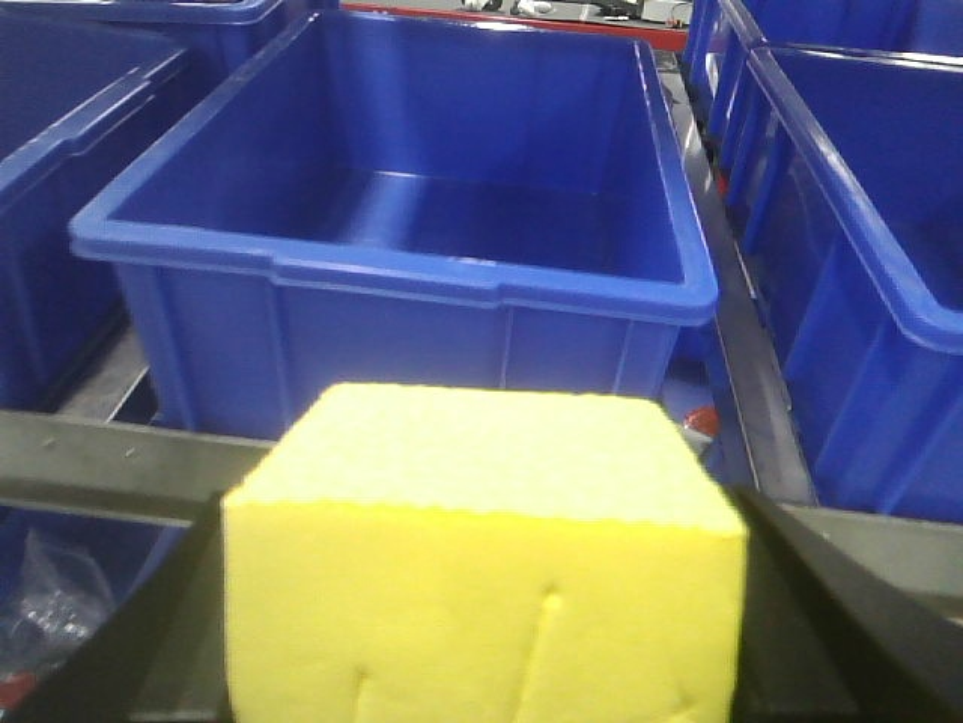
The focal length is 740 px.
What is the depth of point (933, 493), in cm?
46.4
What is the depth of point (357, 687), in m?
0.08
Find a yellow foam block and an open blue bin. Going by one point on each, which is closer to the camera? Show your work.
Yellow foam block: pixel (485, 529), depth ≈ 7.6 cm
Open blue bin: pixel (396, 276), depth ≈ 40.4 cm
Comparison: 7.6 < 40.4
Closer to the camera: yellow foam block
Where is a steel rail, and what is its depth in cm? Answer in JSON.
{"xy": [89, 452], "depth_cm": 50.6}
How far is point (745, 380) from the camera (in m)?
0.58
